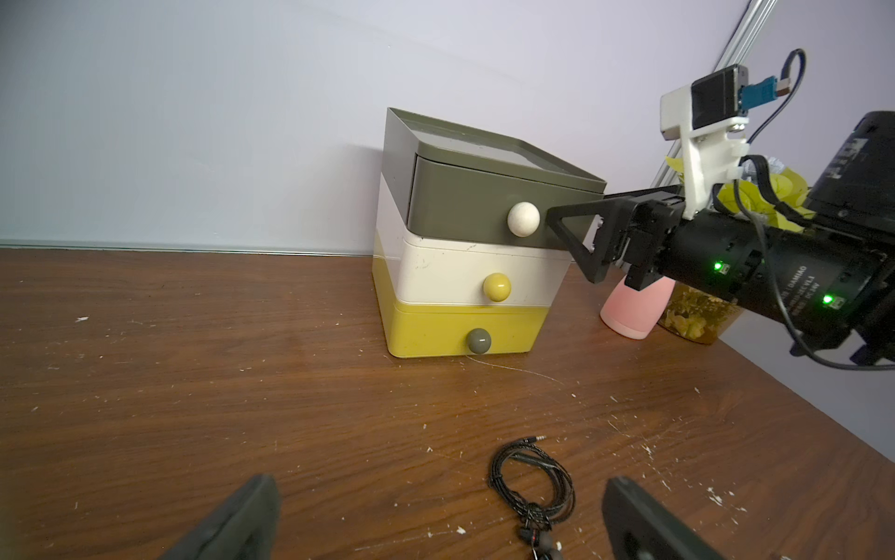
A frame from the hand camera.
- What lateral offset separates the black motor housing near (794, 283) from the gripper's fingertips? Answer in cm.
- 22.1cm right
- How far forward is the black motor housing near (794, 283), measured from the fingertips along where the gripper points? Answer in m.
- 0.122m
